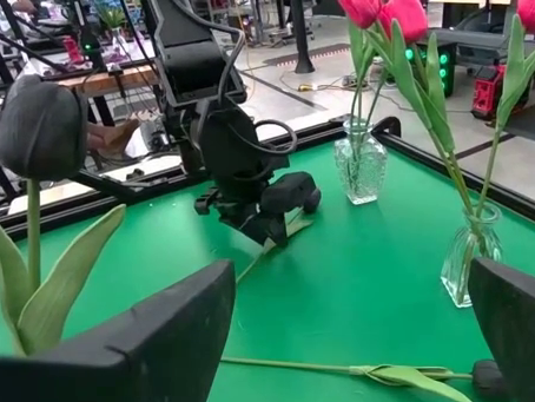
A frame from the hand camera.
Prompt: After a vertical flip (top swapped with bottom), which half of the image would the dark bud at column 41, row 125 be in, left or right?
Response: left

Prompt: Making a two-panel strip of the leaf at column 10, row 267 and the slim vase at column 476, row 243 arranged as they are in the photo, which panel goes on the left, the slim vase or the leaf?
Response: the leaf

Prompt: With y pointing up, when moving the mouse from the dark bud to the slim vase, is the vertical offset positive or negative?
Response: negative

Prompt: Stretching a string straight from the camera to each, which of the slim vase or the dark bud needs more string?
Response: the slim vase

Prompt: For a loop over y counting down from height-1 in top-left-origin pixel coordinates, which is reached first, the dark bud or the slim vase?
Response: the slim vase

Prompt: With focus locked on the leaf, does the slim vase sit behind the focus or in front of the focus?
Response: behind the focus

